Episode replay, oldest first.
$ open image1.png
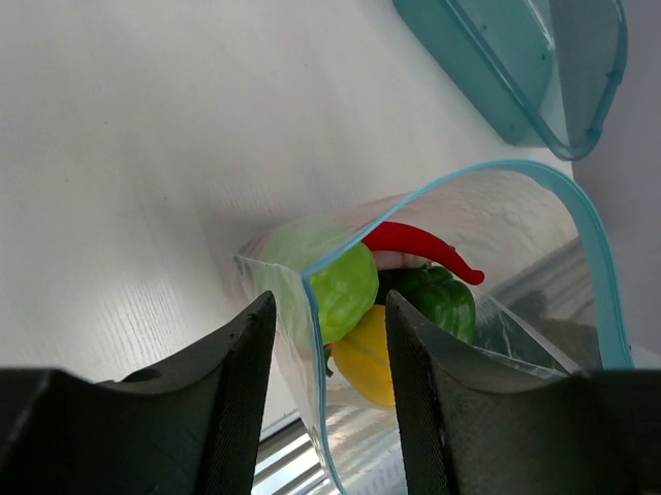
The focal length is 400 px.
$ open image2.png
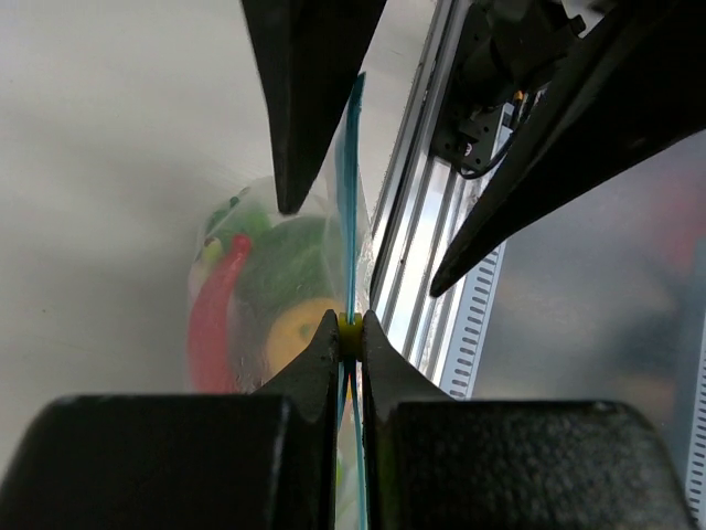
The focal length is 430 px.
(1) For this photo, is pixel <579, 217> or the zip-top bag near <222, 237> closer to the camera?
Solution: The zip-top bag near <222, 237>, I think.
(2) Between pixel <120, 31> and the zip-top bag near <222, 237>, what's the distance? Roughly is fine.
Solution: Estimated: 20 cm.
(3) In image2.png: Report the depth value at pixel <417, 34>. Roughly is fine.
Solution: 47 cm, roughly.
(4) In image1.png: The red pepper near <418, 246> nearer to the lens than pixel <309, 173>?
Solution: yes
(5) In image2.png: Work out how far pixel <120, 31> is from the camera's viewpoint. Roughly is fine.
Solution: About 36 cm.
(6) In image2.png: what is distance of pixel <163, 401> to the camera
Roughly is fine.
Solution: Somewhere near 3 cm.
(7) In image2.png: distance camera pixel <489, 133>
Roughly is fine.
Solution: Close to 47 cm.
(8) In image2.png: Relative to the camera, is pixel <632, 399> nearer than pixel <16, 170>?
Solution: no
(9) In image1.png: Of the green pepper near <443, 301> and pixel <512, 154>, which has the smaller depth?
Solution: The green pepper near <443, 301> is the nearer one.
